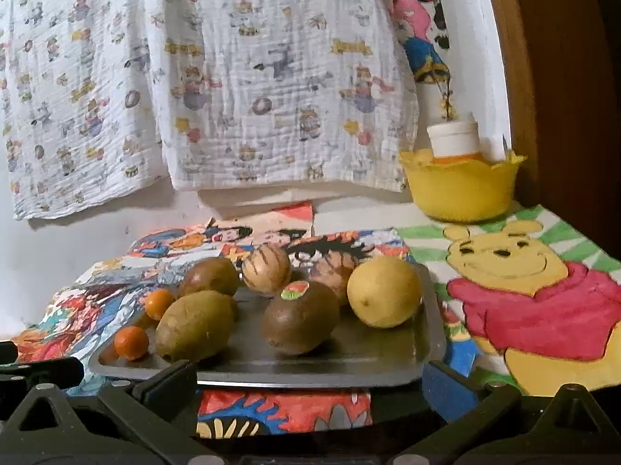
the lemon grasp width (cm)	6
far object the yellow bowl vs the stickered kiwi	yellow bowl
